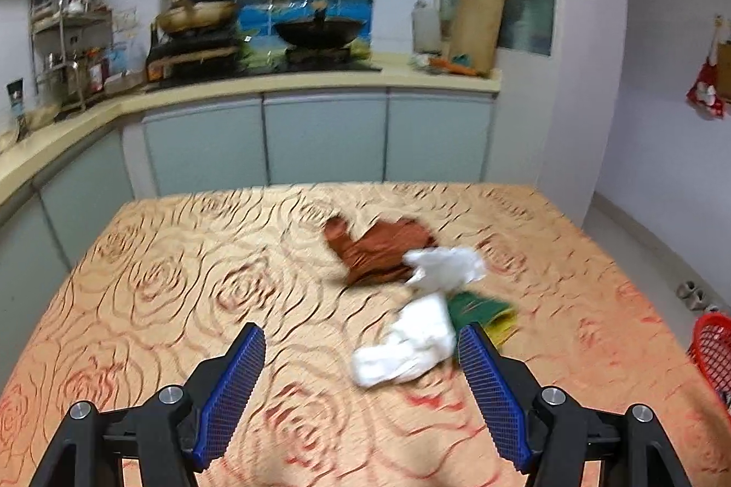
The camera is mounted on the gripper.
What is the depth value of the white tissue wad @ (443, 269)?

Close to 24.2 centimeters.

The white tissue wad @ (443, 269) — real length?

I'd put the white tissue wad @ (443, 269) at 5.4 centimeters.

